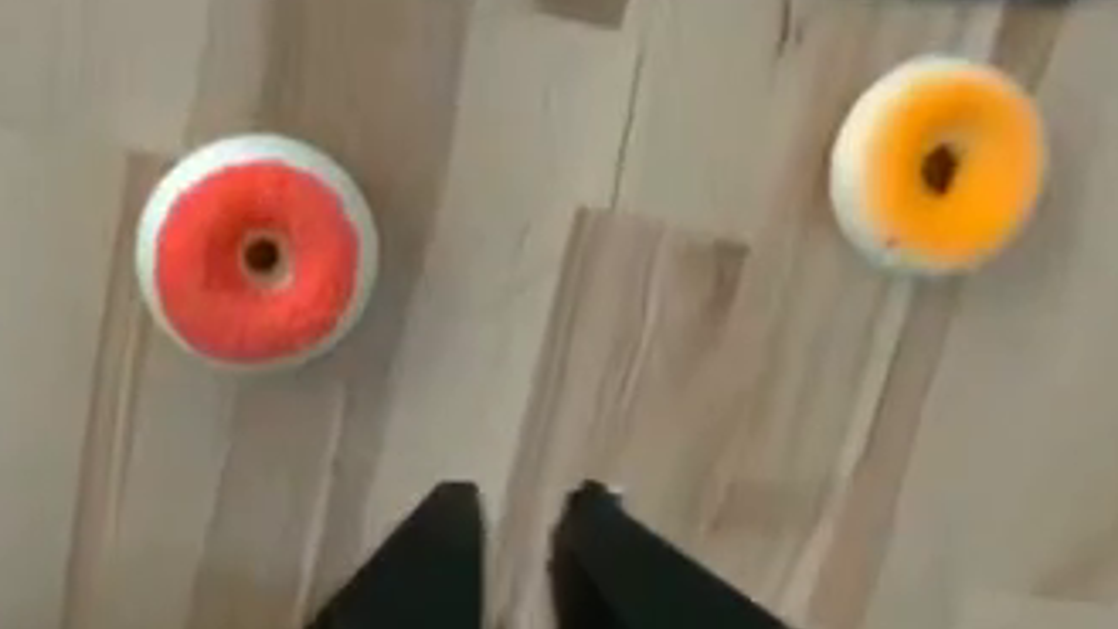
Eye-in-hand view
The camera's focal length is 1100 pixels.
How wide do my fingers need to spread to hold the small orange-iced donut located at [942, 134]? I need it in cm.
about 4.9 cm

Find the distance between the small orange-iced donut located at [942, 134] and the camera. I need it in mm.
about 247 mm

